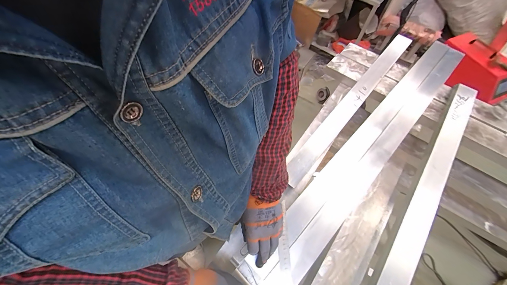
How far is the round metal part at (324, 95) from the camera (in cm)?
173.3
